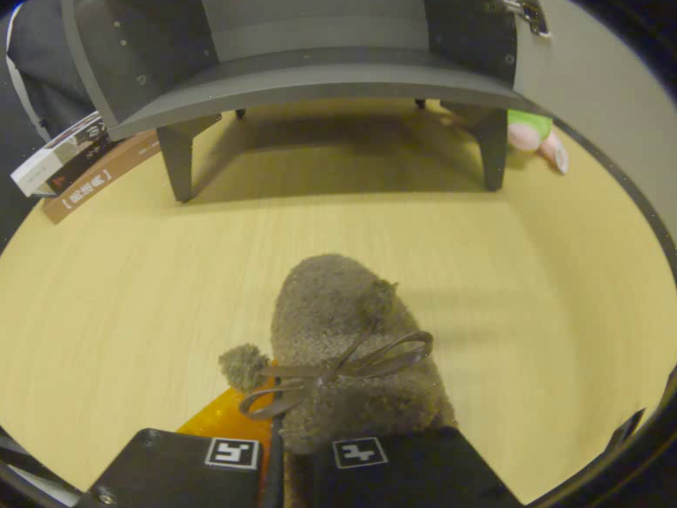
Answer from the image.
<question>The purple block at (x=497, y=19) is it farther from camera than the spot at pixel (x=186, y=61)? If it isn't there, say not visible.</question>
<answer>not visible</answer>
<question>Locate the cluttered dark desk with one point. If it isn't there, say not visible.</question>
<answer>not visible</answer>
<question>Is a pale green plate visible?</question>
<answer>nope</answer>
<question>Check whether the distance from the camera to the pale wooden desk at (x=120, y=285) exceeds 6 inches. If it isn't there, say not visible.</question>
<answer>yep</answer>
